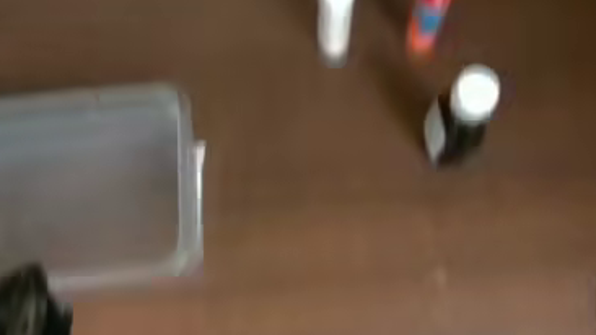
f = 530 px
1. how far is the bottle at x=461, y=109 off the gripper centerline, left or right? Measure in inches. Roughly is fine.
right by 4in
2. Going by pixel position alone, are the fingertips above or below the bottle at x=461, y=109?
below
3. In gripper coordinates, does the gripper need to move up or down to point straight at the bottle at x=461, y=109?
down
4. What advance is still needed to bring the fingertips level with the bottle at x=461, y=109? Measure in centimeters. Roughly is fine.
26cm
